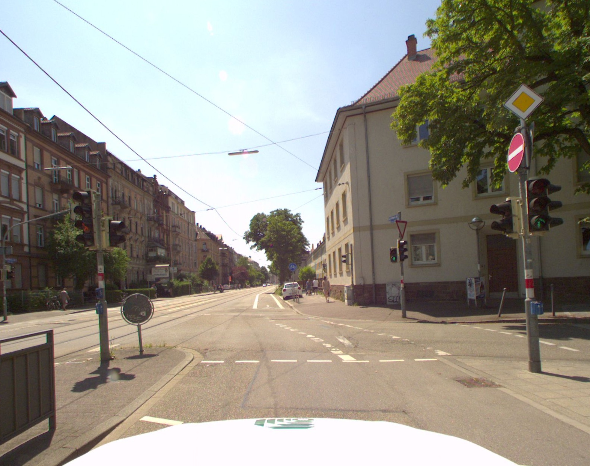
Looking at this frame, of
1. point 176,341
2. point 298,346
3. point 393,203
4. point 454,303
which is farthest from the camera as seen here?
point 393,203

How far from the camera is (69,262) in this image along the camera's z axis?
3087cm

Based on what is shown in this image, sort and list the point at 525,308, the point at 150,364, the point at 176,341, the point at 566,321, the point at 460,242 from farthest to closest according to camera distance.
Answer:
the point at 460,242 → the point at 525,308 → the point at 566,321 → the point at 176,341 → the point at 150,364

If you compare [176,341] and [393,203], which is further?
[393,203]

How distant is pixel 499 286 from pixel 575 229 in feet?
12.3

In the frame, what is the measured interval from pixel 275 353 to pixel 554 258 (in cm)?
1457

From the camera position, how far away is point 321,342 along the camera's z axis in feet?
28.7

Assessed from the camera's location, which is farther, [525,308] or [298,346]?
[525,308]

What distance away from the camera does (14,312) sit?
2399 cm

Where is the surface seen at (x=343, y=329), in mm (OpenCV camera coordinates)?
(1505, 2962, 11013)

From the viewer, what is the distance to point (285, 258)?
160ft

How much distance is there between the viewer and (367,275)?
1923 centimetres

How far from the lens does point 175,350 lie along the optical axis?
25.4 feet

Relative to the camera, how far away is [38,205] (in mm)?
33532

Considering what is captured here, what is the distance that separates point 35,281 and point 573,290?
38.4 metres

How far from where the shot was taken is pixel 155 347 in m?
8.06

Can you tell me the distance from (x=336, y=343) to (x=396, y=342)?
1.44 meters

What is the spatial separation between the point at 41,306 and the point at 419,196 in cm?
2676

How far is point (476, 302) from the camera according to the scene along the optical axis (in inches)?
585

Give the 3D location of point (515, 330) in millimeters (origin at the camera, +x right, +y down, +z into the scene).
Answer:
(5773, 2552, 9587)

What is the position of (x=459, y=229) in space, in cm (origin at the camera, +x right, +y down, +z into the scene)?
(788, -11, 1799)

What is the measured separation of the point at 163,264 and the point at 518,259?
53.4 m

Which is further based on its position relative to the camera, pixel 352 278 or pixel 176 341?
pixel 352 278
